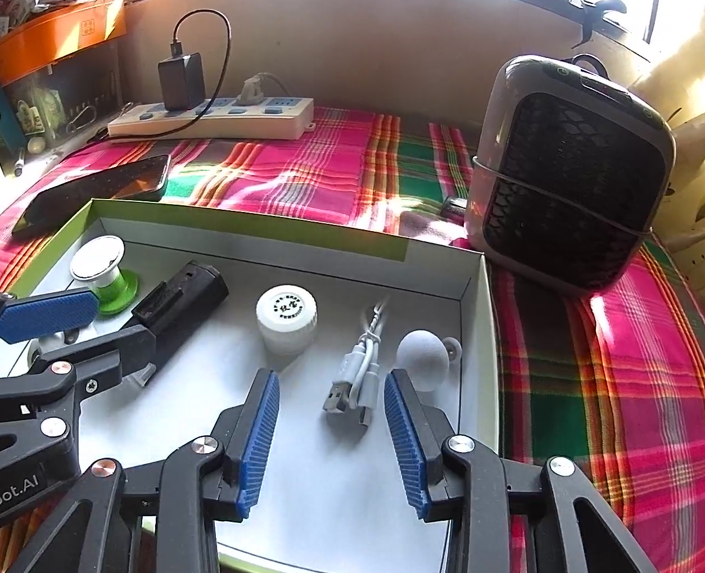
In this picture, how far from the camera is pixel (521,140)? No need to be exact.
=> around 0.15 meters
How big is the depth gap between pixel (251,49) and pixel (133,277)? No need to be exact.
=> around 0.22 meters
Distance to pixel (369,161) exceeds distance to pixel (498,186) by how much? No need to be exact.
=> around 0.13 meters
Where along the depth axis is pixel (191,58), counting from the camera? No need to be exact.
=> around 0.29 meters
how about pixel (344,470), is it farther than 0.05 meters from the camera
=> yes
